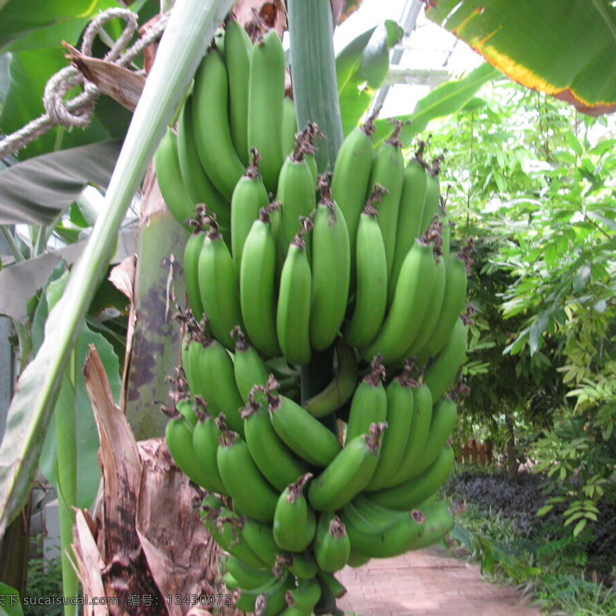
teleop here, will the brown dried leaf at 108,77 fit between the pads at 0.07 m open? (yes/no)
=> yes
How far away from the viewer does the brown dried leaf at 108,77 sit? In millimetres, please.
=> 841 mm
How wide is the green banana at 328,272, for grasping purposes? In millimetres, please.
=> 36 mm
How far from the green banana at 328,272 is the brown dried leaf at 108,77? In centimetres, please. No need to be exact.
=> 35 cm
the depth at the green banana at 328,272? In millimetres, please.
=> 728 mm
